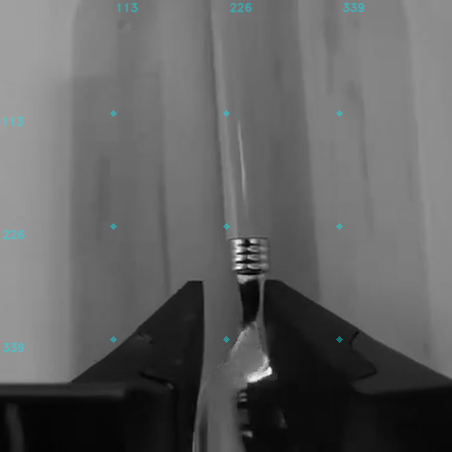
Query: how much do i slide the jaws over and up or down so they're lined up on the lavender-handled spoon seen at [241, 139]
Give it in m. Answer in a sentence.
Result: Move the gripper 0.001 m right and 0.041 m up.
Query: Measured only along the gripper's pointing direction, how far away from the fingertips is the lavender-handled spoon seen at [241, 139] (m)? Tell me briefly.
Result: 0.011 m more.
